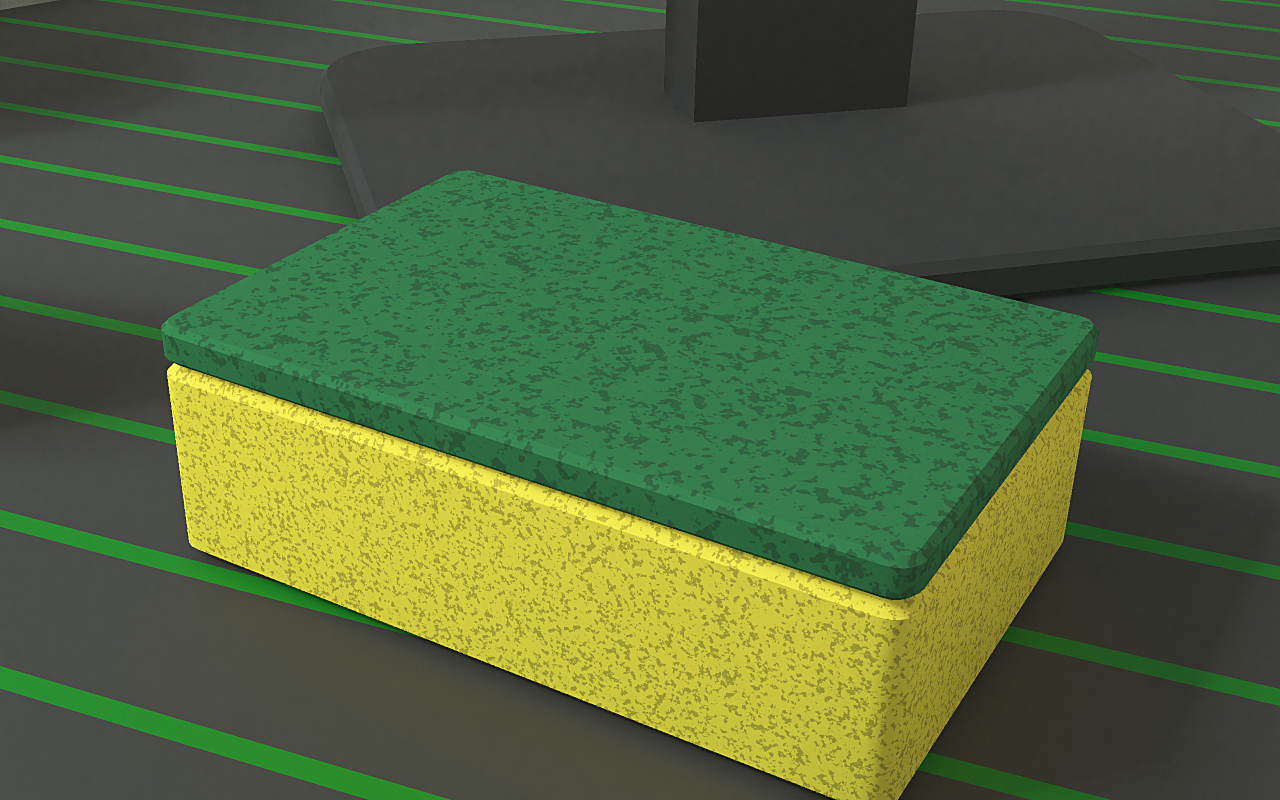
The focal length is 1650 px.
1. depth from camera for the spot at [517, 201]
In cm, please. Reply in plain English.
27.1 centimeters from the camera.
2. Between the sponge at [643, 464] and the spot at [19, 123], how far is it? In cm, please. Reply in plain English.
27.4 centimeters or so.
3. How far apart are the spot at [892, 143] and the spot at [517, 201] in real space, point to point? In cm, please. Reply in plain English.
Around 13.9 centimeters.
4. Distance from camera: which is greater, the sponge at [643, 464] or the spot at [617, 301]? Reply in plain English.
The spot at [617, 301] is farther.
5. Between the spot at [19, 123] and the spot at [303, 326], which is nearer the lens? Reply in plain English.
Looks like the spot at [303, 326].
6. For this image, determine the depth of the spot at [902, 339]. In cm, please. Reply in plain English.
22.9 centimeters, roughly.
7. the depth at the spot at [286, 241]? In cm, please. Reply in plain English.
Roughly 35.0 centimeters from the viewpoint.
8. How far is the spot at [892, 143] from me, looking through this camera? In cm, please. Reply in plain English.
I'd estimate 38.3 centimeters.
